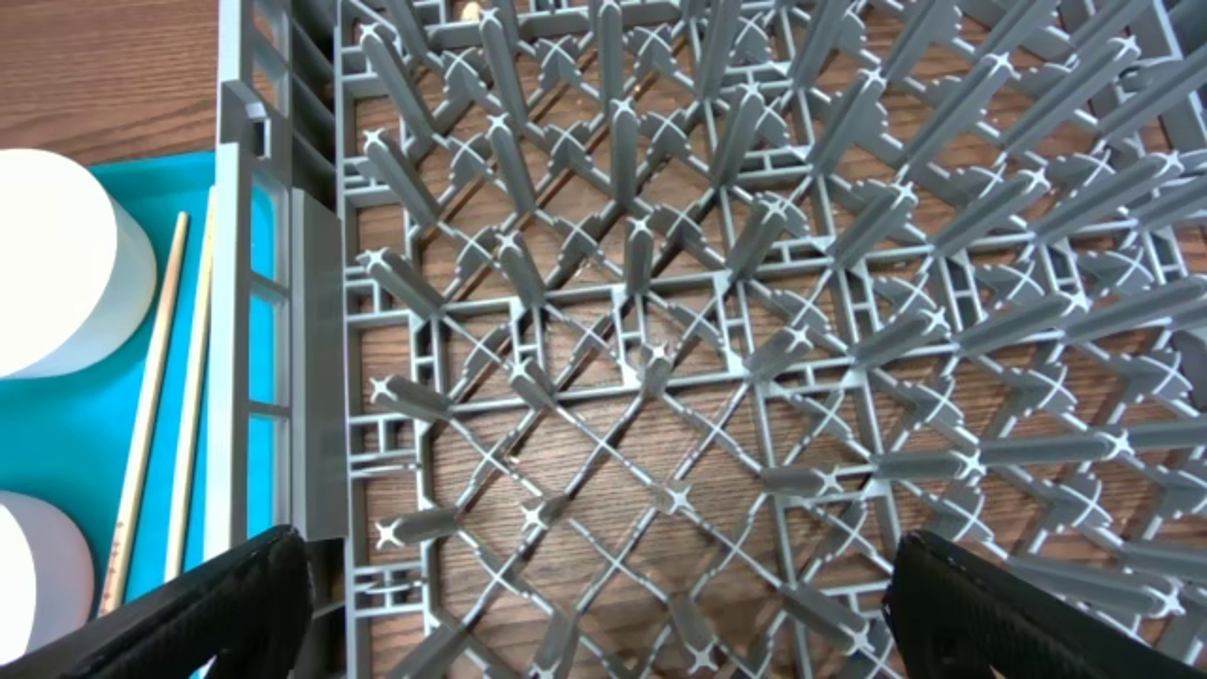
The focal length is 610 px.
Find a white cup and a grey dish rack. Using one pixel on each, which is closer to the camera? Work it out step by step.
White cup: pixel (78, 255), depth ≈ 29.4 cm
Grey dish rack: pixel (315, 55), depth ≈ 32.7 cm
Compare the depths: 29.4 < 32.7
Answer: white cup
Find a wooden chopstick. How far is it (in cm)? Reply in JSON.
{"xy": [157, 351], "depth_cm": 32.4}
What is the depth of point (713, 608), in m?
0.291
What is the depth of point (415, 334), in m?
0.310
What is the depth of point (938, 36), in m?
0.343
